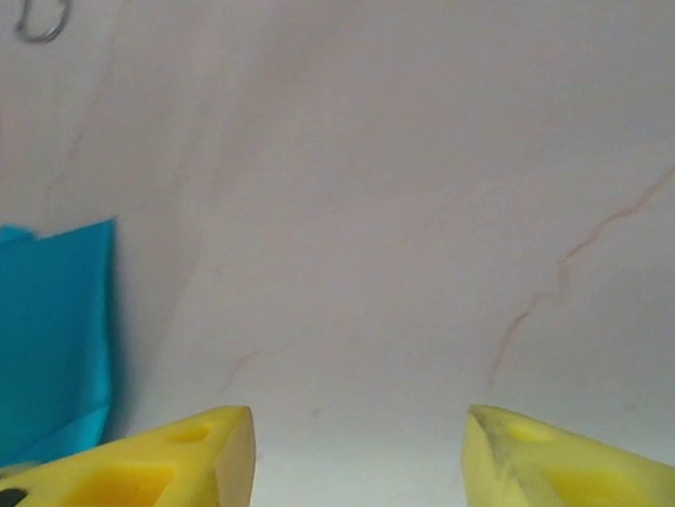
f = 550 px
camera depth of point (x=243, y=156) (millimetres) ... 250
point (x=179, y=106) rearward offset from point (x=388, y=179) (millimetres) ... 57
further back: point (x=406, y=336) or point (x=247, y=327) ... point (x=247, y=327)
depth reading for point (x=340, y=4) (millimetres) ... 232
point (x=164, y=277) → point (x=388, y=179) length (millimetres) ... 124
depth reading for point (x=164, y=277) (millimetres) ... 268
point (x=247, y=327) / point (x=406, y=336) distance (millimetres) ... 74
distance point (x=340, y=4) to point (x=179, y=106) (millimetres) ... 96
